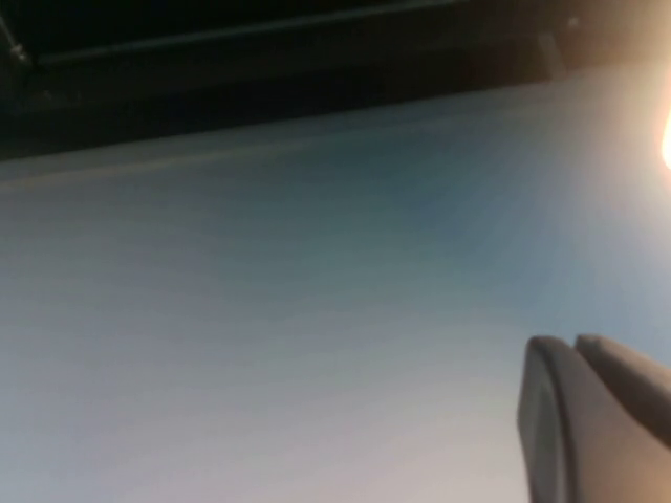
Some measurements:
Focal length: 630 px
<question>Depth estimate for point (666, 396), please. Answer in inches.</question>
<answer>4 in</answer>
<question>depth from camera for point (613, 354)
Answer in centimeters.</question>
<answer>10 cm</answer>
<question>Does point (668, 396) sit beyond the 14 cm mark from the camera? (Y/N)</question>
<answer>N</answer>
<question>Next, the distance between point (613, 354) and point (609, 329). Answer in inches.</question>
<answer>10 in</answer>
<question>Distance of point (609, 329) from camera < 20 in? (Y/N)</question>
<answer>Y</answer>
